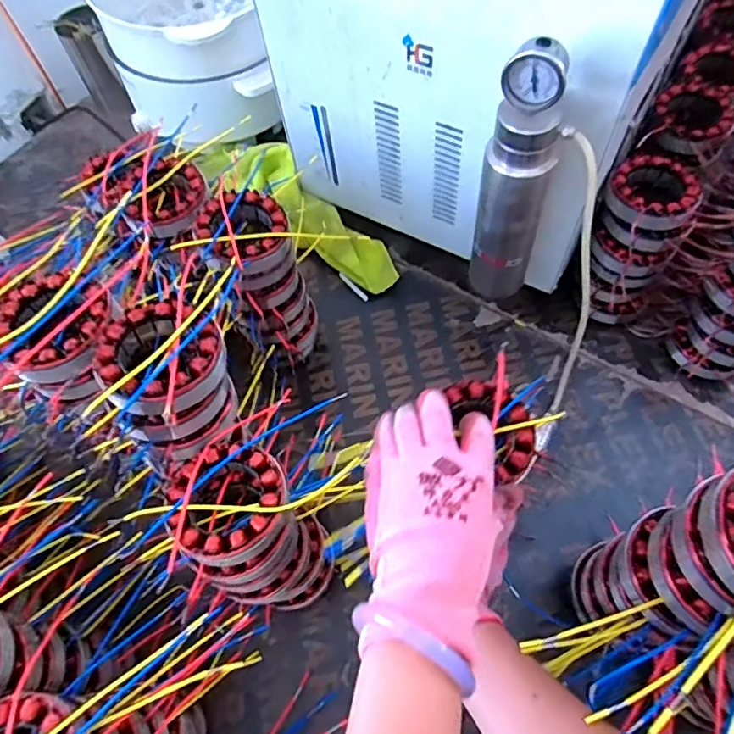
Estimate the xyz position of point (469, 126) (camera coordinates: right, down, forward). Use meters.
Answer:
(0.098, -0.230, 0.526)

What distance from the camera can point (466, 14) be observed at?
446 millimetres

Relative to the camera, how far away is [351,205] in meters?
0.73

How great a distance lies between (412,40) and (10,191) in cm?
70.3

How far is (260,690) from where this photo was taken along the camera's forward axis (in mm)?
532

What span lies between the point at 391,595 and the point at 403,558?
2.0 centimetres

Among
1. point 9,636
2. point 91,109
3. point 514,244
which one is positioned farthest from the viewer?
point 91,109

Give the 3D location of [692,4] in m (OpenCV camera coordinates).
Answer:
(0.364, -0.406, 0.614)

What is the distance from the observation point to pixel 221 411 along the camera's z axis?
0.43 meters

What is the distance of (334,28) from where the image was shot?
1.689 feet

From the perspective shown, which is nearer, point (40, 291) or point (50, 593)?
point (40, 291)

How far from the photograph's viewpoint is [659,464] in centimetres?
60.2

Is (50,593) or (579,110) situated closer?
(579,110)

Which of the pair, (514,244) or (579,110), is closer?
(579,110)

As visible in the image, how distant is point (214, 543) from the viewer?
37.7 cm

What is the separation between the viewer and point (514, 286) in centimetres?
58.6

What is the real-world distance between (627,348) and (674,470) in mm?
148

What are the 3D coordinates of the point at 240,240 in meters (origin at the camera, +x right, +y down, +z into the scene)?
(-0.114, -0.114, 0.491)

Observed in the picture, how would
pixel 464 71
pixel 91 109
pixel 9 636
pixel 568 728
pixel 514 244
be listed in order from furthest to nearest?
pixel 91 109
pixel 514 244
pixel 464 71
pixel 9 636
pixel 568 728

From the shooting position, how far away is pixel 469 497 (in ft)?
1.05

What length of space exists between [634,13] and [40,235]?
0.78 metres

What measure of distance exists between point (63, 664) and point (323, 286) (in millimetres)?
496

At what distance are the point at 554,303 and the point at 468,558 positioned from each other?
1.524ft
